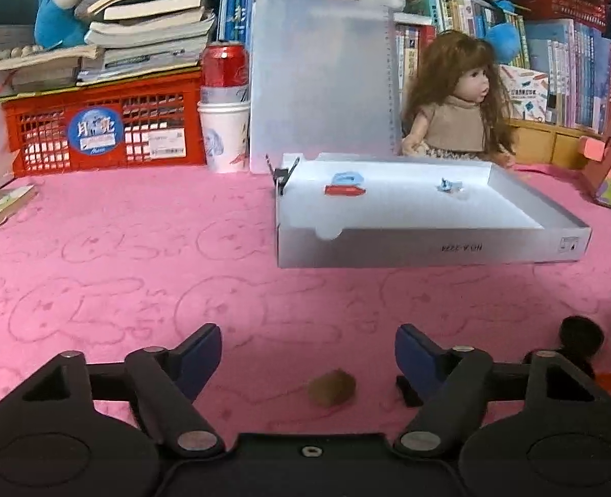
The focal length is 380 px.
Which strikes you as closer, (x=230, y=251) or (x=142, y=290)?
(x=142, y=290)

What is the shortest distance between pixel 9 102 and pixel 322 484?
723mm

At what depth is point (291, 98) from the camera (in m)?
0.510

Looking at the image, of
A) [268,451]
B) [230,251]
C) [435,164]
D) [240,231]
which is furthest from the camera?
[435,164]

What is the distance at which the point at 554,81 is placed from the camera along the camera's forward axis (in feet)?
1.861

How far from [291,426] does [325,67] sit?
0.494 meters

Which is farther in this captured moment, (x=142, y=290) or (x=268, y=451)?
(x=142, y=290)

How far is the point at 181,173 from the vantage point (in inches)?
20.69

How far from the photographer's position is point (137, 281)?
270 mm

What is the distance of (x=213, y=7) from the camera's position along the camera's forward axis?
49.0cm

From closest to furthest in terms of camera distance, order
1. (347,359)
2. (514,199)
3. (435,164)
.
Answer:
1. (347,359)
2. (514,199)
3. (435,164)

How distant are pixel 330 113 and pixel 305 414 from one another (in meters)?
0.444

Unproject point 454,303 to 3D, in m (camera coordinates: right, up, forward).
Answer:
(0.106, -0.040, 0.255)

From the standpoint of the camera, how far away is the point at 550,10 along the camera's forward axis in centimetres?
54.0

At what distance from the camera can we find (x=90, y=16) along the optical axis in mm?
443

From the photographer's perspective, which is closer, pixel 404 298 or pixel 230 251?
pixel 404 298

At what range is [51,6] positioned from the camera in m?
0.432

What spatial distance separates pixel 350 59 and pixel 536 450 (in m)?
0.568

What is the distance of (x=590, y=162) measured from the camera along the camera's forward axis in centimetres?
51.5

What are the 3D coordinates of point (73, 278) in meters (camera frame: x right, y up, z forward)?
(-0.188, -0.025, 0.268)

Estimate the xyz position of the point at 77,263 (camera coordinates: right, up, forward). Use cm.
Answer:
(-19.7, -1.4, 28.9)

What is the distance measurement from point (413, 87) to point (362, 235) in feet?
1.202

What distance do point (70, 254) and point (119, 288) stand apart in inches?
3.54
